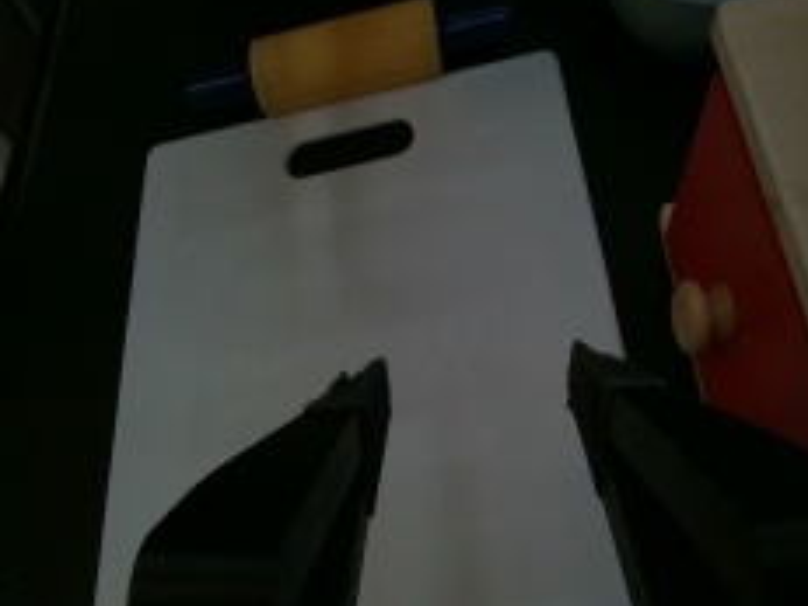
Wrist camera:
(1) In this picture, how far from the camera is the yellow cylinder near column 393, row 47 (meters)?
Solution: The depth is 0.317 meters.
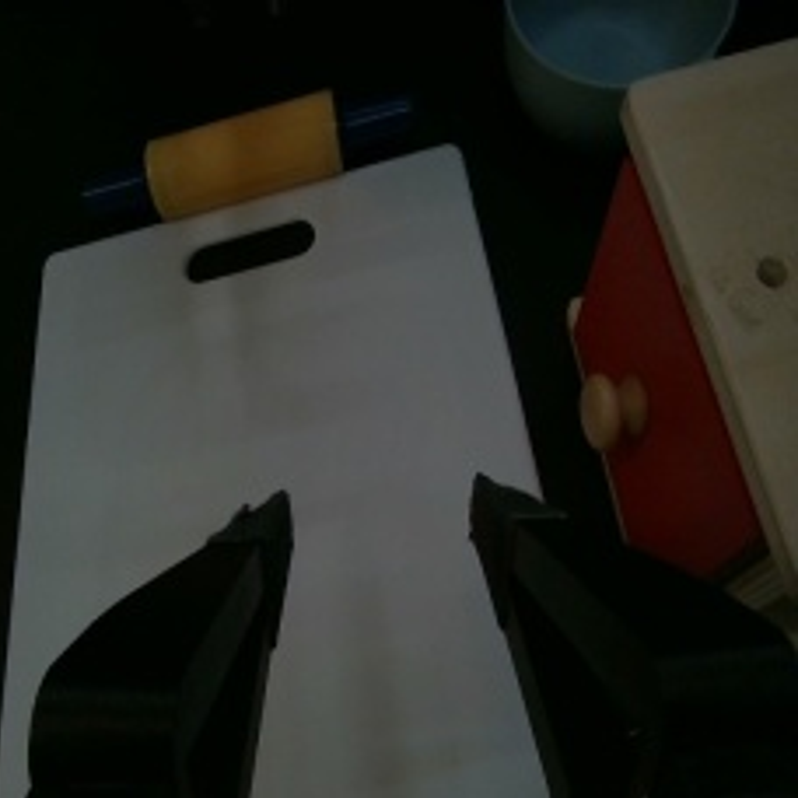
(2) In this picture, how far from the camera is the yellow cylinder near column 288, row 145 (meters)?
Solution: The depth is 0.308 meters.
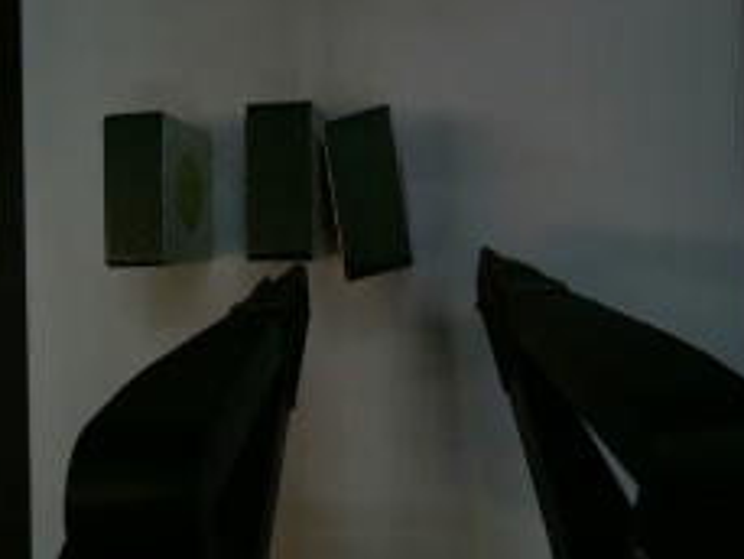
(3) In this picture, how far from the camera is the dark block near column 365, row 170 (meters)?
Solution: The depth is 0.147 meters.
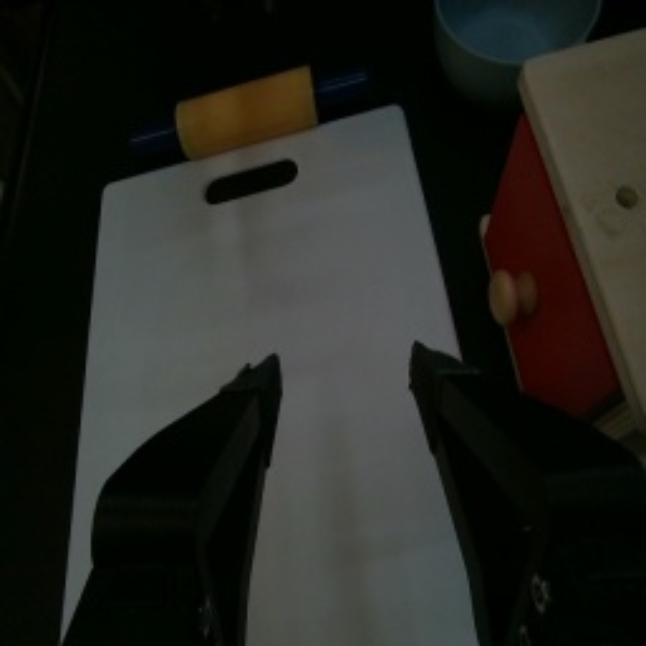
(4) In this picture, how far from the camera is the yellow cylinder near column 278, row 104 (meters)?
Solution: The depth is 0.308 meters.
